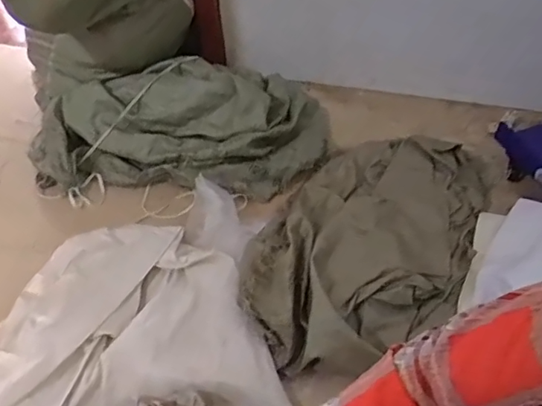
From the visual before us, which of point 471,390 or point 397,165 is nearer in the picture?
point 471,390

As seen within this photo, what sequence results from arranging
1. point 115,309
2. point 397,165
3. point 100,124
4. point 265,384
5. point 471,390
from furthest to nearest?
point 100,124, point 397,165, point 115,309, point 265,384, point 471,390

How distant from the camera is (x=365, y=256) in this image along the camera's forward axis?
1.059m

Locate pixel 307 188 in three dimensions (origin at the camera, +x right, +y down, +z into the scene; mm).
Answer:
(84, -33, 1190)

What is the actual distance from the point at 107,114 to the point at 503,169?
3.372 feet

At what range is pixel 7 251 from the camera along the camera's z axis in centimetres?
123.0

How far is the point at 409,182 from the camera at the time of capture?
1.205m

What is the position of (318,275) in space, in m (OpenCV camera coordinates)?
(0.093, 0.142, 1.020)

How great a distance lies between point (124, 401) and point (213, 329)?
0.645 ft

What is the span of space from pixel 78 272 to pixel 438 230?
0.783 meters

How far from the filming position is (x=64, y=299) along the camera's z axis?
0.995 metres

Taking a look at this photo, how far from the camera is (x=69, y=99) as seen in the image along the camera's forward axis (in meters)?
1.320

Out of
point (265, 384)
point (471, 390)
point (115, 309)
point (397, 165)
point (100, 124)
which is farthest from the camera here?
point (100, 124)

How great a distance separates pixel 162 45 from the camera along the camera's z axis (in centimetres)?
140.3

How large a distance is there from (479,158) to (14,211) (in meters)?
1.172

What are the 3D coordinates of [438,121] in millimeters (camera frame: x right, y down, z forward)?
(492, -239, 1522)

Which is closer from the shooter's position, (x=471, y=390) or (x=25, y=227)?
(x=471, y=390)

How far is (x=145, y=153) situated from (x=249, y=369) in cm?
64.1

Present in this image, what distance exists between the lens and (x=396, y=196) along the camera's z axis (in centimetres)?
118.1

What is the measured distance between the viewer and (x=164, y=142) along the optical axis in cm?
133.0

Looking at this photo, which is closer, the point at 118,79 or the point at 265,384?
the point at 265,384

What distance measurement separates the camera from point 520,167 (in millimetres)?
1339

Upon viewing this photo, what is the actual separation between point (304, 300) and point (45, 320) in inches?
19.40
